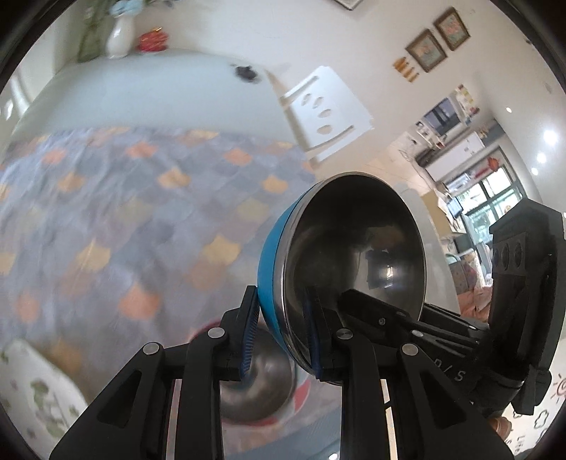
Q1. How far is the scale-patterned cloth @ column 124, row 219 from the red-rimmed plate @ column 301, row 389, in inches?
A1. My estimate is 12.7 inches.

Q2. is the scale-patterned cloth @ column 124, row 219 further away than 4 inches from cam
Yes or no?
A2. Yes.

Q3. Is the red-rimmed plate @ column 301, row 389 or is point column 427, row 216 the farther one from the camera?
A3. Point column 427, row 216 is deeper.

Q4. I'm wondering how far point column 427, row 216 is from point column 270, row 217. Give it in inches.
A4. Approximately 13.0 inches.

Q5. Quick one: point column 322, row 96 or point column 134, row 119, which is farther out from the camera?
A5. Point column 322, row 96 sits farther back.

